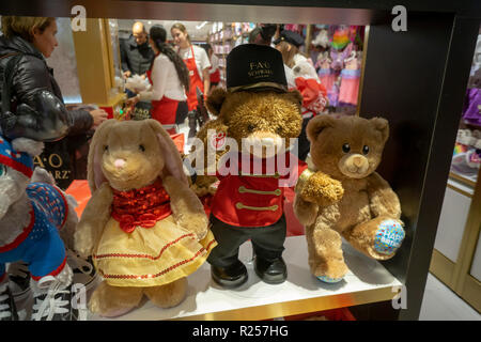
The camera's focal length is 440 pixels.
Edge to edge, the plush toy on lower shelf seen at (139, 219) spans 25.1cm.
The estimated length of the plush toy on lower shelf seen at (139, 219) is 36.3cm.
The actual length of the brown teddy bear seen at (246, 153) is close to 49.9cm.
From the look of it, the brown teddy bear seen at (246, 153) is 92.5cm from the camera.
Relative to the camera, the plush toy on lower shelf seen at (139, 219) sits at a depth of 89.5cm.
